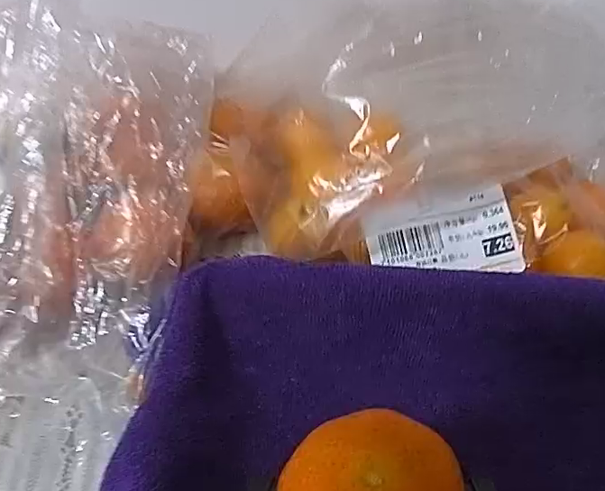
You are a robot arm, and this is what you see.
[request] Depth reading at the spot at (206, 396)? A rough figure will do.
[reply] 16 centimeters
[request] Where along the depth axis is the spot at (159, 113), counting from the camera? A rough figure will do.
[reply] 21 centimeters
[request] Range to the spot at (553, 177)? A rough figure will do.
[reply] 21 centimeters
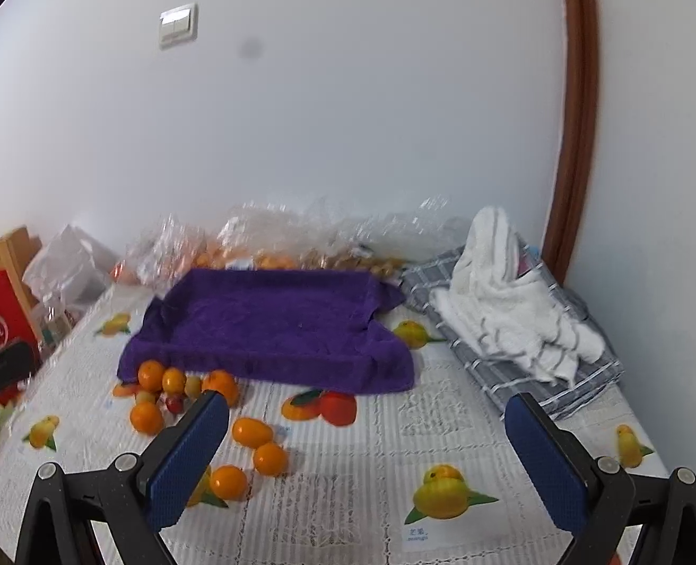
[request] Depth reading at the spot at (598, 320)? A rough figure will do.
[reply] 49 centimeters
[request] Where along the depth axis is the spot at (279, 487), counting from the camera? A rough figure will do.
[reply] 25 centimeters
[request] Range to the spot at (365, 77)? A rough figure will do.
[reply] 50 centimeters
